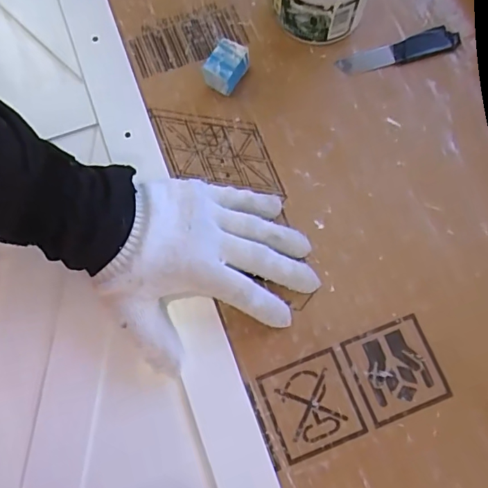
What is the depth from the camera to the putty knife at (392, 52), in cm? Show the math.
Edge pixels: (338, 67), (458, 33)
Actual size parallel to the image plane ≈ 10.9 cm
Size in the image = √((458 - 338)² + (67 - 33)²) = 125 px
Focal length ≈ 480 px
Distance = focal length · actual size / size in the image = 480 · 10.9 / 125 = 41.9 cm
